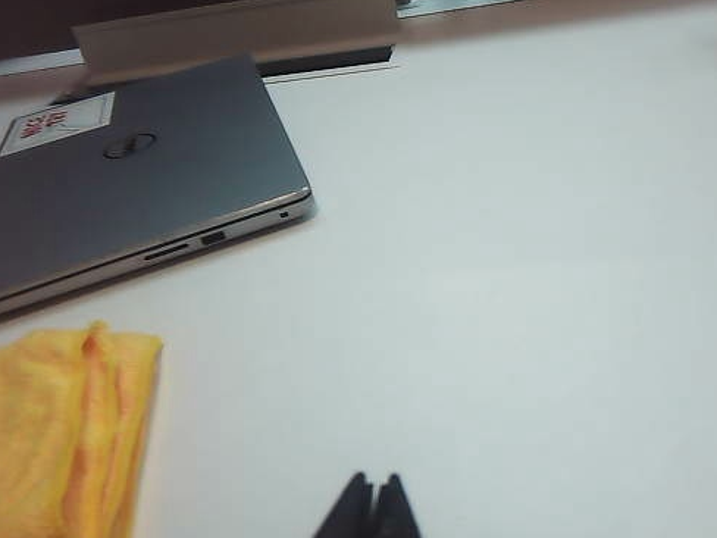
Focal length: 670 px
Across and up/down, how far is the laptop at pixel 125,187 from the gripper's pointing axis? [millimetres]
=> The in-plane displacement from the gripper axis to the laptop at pixel 125,187 amounts to 216 mm to the left and 128 mm down.
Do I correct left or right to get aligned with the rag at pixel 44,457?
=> In this image, the rag at pixel 44,457 sits on the gripper's left.
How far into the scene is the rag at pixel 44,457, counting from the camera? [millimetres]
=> Seen from the camera, the rag at pixel 44,457 lies at a depth of 266 mm.
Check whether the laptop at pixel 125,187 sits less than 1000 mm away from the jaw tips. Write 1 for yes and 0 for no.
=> 1
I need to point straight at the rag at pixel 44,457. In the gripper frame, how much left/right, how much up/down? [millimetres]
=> In gripper coordinates, pointing the fingers straight at the rag at pixel 44,457 calls for a shift of 150 mm to the left and 130 mm down.
